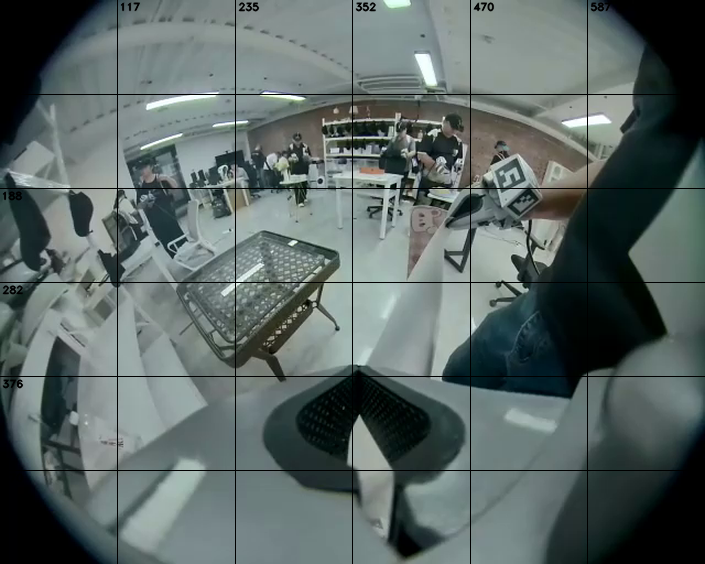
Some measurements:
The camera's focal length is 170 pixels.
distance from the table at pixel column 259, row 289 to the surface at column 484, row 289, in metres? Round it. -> ~1.9 m.
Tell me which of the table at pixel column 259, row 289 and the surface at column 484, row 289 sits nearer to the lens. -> The table at pixel column 259, row 289.
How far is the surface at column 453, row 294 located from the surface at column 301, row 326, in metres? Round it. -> ~1.4 m.
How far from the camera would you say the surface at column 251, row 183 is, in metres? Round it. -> ~3.9 m.
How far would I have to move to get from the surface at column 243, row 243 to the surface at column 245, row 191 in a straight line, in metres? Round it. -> ~3.8 m.
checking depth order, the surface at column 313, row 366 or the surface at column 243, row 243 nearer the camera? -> The surface at column 243, row 243.
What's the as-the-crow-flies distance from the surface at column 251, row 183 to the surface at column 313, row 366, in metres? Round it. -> ~5.3 m.
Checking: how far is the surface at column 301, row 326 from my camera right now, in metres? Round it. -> ~1.2 m.
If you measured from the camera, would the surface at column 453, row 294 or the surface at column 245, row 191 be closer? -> The surface at column 453, row 294.
